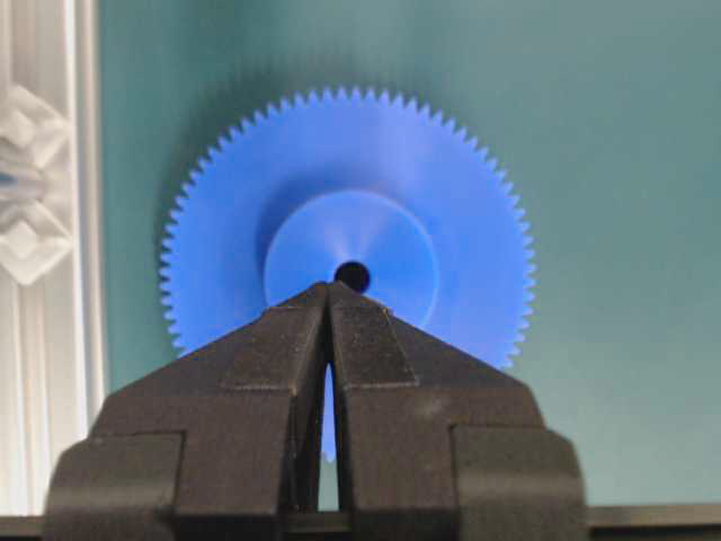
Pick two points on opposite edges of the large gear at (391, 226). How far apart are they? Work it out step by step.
Actual size ≈ 12.4 cm
Endpoints: (171, 217), (526, 232)
Apparent size = √((526 - 171)² + (232 - 217)²) = 355 px
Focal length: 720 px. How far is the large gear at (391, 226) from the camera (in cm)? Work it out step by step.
Depth = focal length · actual size / apparent size = 720 · 12.4 / 355 = 25.1 cm
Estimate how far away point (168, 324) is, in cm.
25.7
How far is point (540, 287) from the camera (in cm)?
26.5
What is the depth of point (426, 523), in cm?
8.1
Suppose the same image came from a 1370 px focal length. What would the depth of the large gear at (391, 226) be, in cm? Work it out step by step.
Depth = focal length · actual size / apparent size = 1370 · 12.4 / 355 = 47.9 cm
